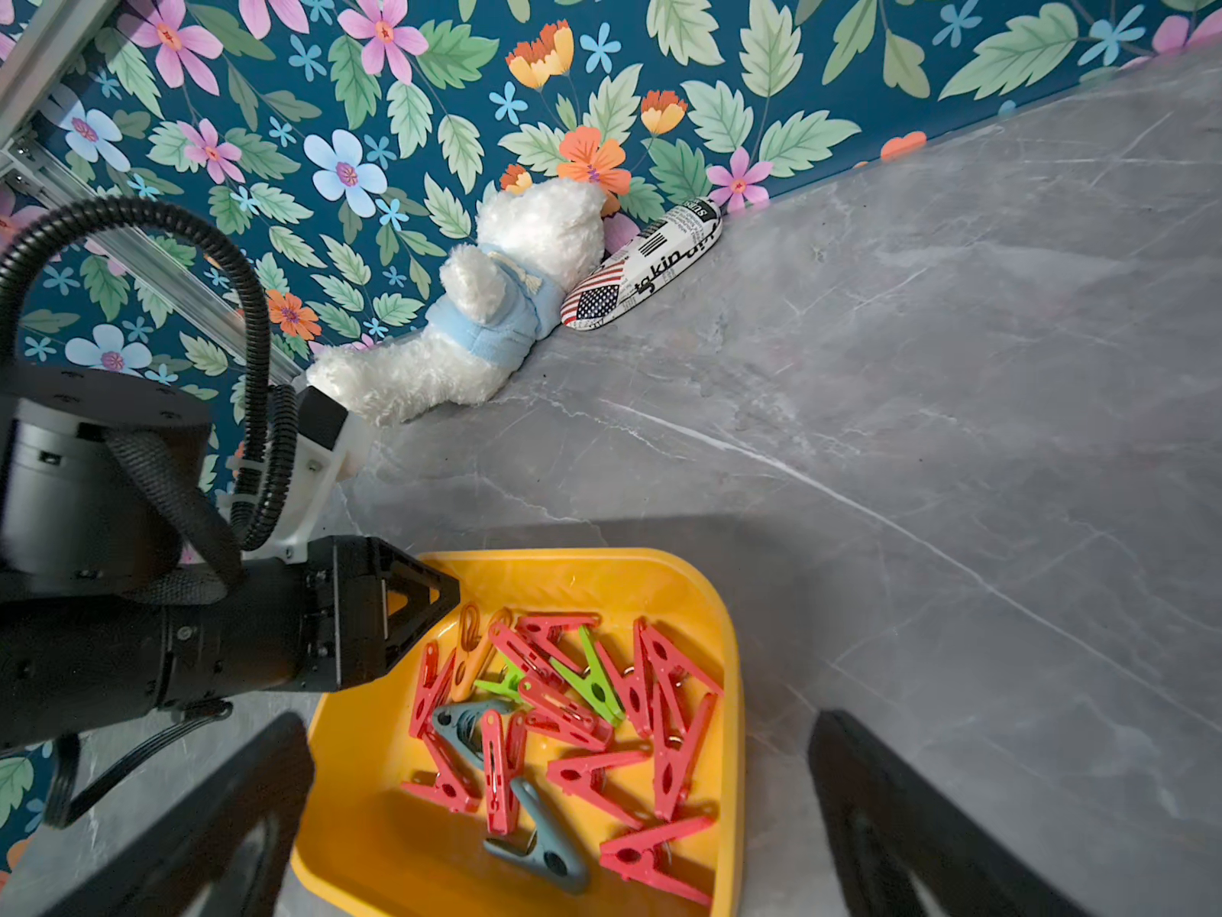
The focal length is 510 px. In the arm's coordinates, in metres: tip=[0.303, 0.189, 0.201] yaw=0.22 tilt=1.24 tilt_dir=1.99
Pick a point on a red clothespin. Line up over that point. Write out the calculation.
Red clothespin: at (573, 775)
Spot straight below the gripper: (779, 853)
Error right in the picture ~ -0.093 m
Error up in the picture ~ 0.034 m
Picture right, in the arm's axes = (cos(yaw), sin(yaw)) = (cos(0.22), sin(0.22)) = (0.976, 0.218)
Picture up, in the arm's axes = (-sin(yaw), cos(yaw)) = (-0.218, 0.976)
Move = error right * picture right + error up * picture up = -0.093 * (0.976, 0.218) + 0.034 * (-0.218, 0.976) = (-0.098, 0.013) m
Goal = tip + move = (0.303, 0.189) + (-0.098, 0.013) = (0.205, 0.202) m
Distance to move = sqrt((-0.098)**2 + 0.013**2) = 0.099 m
Already lined up (within 0.02 m)? 0.099 >= 0.02, so no
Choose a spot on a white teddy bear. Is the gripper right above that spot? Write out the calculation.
White teddy bear: at (507, 278)
Spot straight below the gripper: (779, 853)
Error right in the picture ~ -0.097 m
Error up in the picture ~ 0.356 m
Picture right, in the arm's axes = (cos(yaw), sin(yaw)) = (cos(0.22), sin(0.22)) = (0.976, 0.218)
Picture up, in the arm's axes = (-sin(yaw), cos(yaw)) = (-0.218, 0.976)
Move = error right * picture right + error up * picture up = -0.097 * (0.976, 0.218) + 0.356 * (-0.218, 0.976) = (-0.172, 0.326) m
Goal = tip + move = (0.303, 0.189) + (-0.172, 0.326) = (0.131, 0.515) m
Distance to move = sqrt((-0.172)**2 + 0.326**2) = 0.369 m
Lined up (within 0.02 m)? 0.369 >= 0.02, so no
